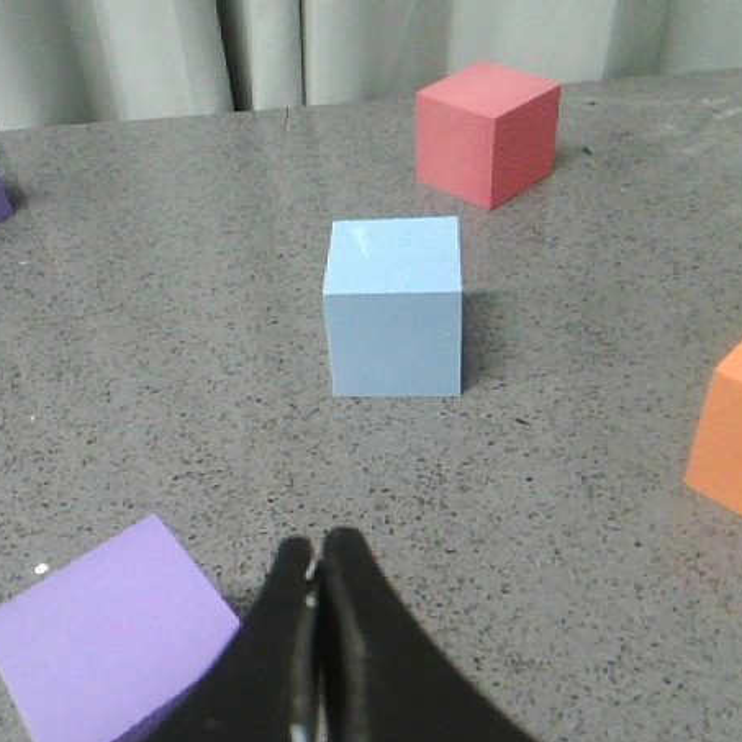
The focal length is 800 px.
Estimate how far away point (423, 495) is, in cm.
33.5
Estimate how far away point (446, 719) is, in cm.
7.0
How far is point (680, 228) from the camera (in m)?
0.461
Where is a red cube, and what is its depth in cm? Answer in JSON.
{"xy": [488, 118], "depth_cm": 45.9}
